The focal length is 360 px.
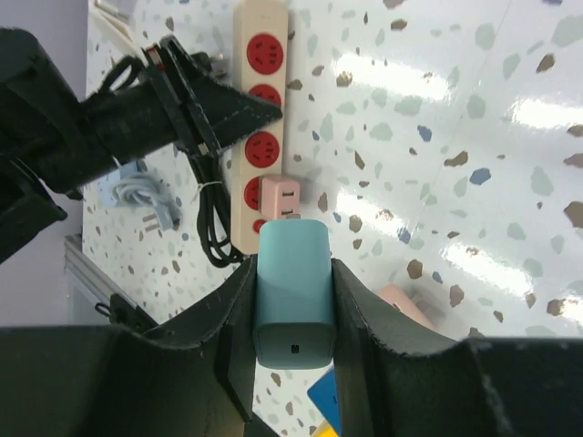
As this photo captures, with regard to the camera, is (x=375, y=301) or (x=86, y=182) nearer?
(x=375, y=301)

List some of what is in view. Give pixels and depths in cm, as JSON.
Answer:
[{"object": "teal block-shaped plug", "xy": [291, 300], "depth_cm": 11.3}, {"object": "small pink adapter", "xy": [280, 196], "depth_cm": 33.7}, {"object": "socket", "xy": [265, 92], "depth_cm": 34.7}]

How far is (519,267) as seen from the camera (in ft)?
0.91

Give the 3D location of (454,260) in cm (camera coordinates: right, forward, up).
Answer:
(13.3, 30.6, -3.2)

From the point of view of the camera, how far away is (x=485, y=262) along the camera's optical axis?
0.957ft

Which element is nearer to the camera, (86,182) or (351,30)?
(86,182)

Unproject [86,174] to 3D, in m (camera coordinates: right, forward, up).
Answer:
(-0.172, 0.289, 0.041)

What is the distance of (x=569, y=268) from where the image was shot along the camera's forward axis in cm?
25.9

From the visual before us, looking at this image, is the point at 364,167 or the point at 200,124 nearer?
the point at 200,124

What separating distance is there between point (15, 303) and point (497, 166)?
0.88 meters

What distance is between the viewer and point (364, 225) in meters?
0.35

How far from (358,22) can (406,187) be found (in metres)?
0.15

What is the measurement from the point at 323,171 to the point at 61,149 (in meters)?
0.23

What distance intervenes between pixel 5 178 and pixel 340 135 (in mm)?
272

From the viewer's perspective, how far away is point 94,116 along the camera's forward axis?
28.0cm

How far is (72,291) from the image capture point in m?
0.78

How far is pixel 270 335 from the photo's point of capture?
8.7 cm

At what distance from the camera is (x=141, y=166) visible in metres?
0.55
